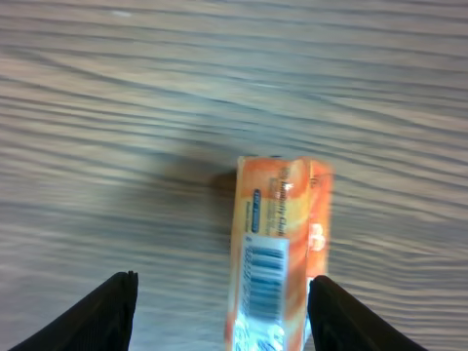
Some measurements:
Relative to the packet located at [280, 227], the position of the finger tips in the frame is lower.
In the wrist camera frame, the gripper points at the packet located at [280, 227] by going up.
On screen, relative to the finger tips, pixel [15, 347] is lower.
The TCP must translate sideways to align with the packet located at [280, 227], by 1.7 centimeters to the right.
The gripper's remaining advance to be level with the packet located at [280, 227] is 0.9 centimeters.
